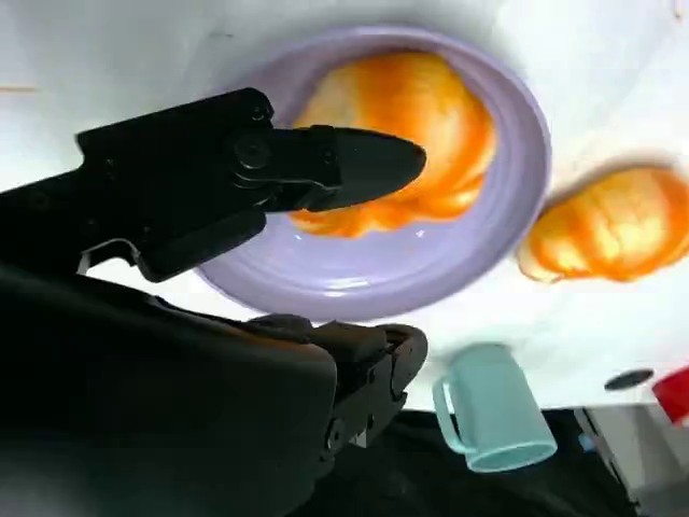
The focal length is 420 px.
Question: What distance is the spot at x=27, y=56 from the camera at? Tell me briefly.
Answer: Around 6.5 inches.

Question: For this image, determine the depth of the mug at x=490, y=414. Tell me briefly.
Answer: 14.2 inches.

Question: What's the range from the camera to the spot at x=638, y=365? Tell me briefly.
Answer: It's roughly 18.9 inches from the lens.

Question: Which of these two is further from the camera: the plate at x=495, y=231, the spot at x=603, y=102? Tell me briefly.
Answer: That would be the plate at x=495, y=231.

